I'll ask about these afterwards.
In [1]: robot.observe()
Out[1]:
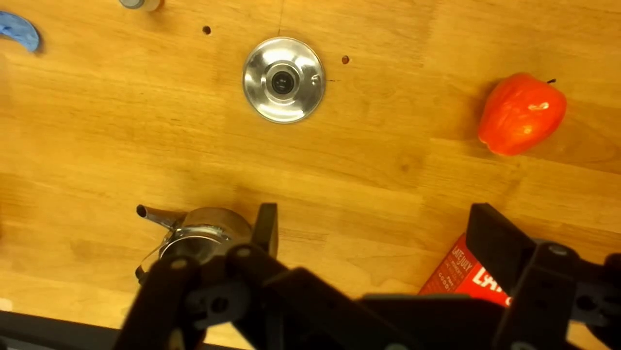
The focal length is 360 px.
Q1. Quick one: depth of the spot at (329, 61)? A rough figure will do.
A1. 0.40 m

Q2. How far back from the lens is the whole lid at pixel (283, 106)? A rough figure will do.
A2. 0.41 m

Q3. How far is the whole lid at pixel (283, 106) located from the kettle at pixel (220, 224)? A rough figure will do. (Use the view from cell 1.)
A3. 0.16 m

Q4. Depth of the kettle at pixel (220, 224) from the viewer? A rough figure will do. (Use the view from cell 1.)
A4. 0.42 m

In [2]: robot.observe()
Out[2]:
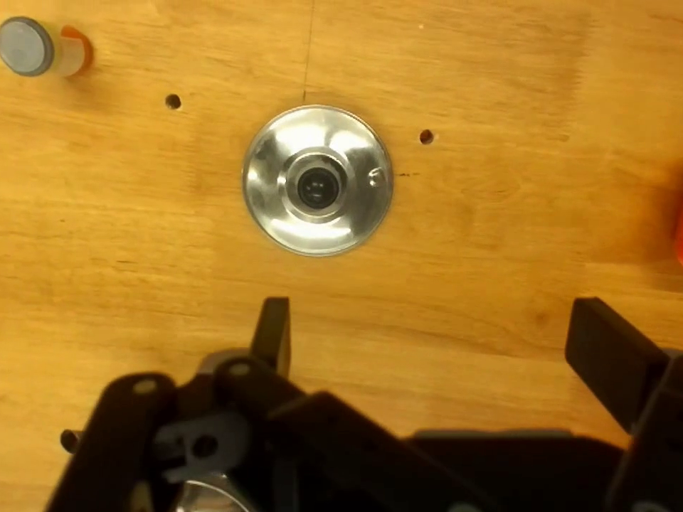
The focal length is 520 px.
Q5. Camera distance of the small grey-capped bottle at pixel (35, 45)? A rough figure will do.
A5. 0.27 m

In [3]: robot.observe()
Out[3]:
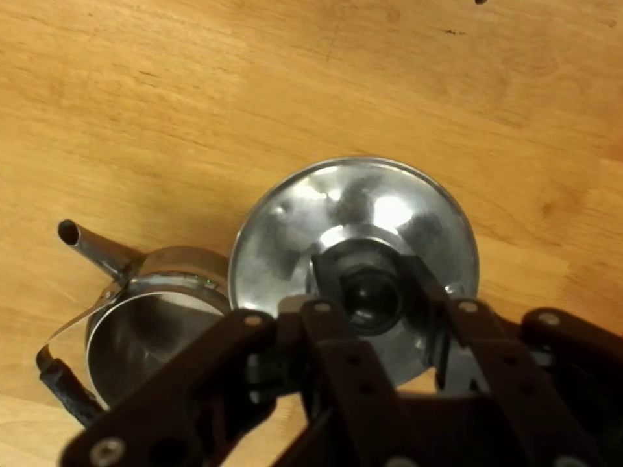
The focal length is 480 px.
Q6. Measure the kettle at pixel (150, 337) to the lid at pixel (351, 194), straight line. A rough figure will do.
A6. 0.23 m

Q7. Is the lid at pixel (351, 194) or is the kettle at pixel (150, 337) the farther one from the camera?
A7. The kettle

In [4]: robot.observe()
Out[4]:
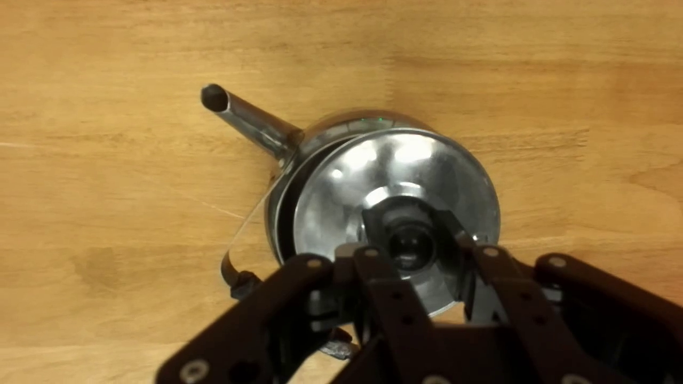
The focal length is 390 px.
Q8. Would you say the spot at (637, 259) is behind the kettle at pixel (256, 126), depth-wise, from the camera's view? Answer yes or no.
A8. Yes

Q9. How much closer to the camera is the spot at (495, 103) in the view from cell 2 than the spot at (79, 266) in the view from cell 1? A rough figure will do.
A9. 0.18 m

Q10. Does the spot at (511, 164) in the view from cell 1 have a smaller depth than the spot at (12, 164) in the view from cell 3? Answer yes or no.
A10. No

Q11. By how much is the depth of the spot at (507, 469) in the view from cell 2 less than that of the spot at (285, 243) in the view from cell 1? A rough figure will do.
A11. 0.40 m

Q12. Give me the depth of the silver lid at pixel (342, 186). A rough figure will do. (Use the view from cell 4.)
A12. 0.17 m

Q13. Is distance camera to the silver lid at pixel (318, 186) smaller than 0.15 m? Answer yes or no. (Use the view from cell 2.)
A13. No

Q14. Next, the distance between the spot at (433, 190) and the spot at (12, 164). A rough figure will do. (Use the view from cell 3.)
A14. 0.28 m

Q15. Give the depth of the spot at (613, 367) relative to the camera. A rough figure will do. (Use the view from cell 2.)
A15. 0.14 m

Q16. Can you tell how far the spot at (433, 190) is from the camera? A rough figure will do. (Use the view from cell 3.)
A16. 0.17 m

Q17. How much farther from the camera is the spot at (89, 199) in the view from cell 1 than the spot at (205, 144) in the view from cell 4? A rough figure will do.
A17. 0.22 m

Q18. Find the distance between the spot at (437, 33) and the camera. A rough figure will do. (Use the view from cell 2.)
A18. 0.31 m

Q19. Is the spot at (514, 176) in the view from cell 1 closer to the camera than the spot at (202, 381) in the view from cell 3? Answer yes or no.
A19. No

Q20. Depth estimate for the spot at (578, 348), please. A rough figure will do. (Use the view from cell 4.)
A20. 0.08 m

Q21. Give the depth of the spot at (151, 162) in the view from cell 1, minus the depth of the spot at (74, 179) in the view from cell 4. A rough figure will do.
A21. 0.20 m

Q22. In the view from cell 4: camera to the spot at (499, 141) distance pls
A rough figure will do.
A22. 0.25 m

